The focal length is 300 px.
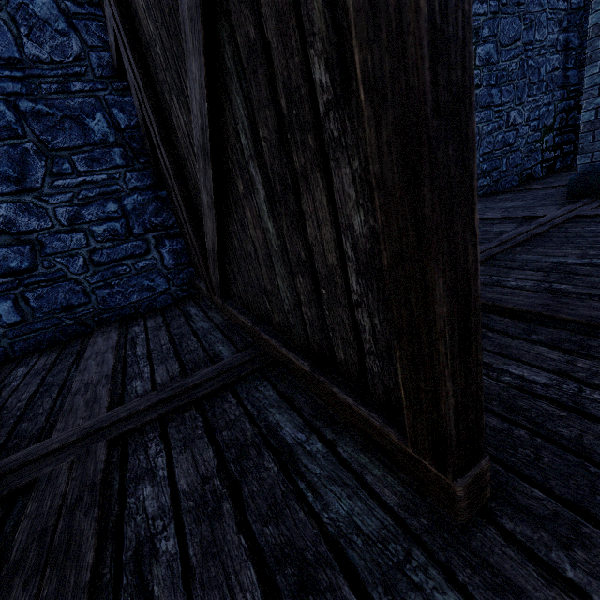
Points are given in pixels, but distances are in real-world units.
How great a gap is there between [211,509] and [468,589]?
36.7 inches

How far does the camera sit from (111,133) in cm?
386

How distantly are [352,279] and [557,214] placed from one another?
15.7 ft

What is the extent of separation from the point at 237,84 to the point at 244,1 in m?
0.29

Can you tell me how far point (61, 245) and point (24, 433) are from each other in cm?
265

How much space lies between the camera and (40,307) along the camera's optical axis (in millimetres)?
3850

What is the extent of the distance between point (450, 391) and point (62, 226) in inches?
185

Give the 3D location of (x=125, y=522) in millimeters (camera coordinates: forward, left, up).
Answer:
(1277, 744, -948)

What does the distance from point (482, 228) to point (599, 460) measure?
13.9ft

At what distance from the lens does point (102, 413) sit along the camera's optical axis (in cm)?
203

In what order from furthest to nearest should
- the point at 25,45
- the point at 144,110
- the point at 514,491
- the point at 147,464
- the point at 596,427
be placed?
the point at 25,45, the point at 144,110, the point at 147,464, the point at 596,427, the point at 514,491

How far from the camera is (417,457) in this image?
37.1 inches

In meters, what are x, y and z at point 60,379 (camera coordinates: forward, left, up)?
(2.82, 2.25, -0.75)

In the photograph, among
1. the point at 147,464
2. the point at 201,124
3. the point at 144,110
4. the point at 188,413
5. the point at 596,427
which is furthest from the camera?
the point at 144,110

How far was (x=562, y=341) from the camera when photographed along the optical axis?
1.73 m

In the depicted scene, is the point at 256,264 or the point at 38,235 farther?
the point at 38,235

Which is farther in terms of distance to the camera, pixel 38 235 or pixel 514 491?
pixel 38 235

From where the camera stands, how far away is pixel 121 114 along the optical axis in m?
3.87

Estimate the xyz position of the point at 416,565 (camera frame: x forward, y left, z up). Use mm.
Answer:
(915, -356, -811)

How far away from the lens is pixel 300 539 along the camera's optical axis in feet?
3.47

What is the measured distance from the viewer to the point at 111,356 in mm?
2977

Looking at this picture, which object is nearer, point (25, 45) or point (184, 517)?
point (184, 517)

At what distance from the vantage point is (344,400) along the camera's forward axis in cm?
127
